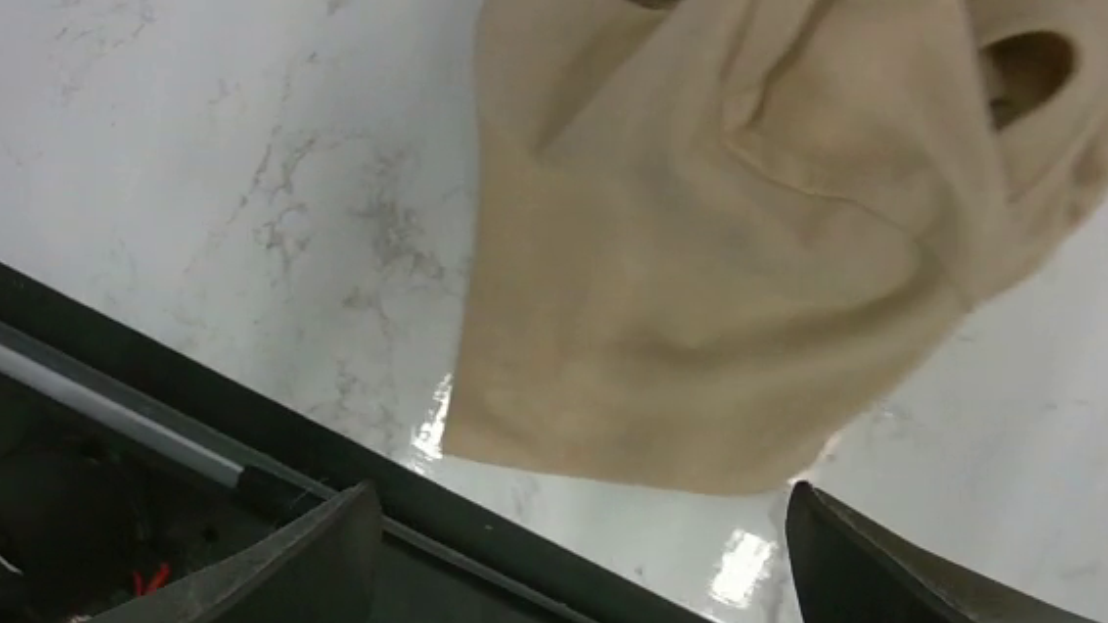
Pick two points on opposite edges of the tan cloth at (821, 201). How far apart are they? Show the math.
Physical span ≈ 18.5 cm
Edges: (482, 174), (1077, 223)
Span in pixels = sqrt((1077 - 482)^2 + (223 - 174)^2) = 597 px
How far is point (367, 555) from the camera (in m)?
0.14
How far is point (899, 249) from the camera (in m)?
0.19
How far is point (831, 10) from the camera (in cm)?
17.3
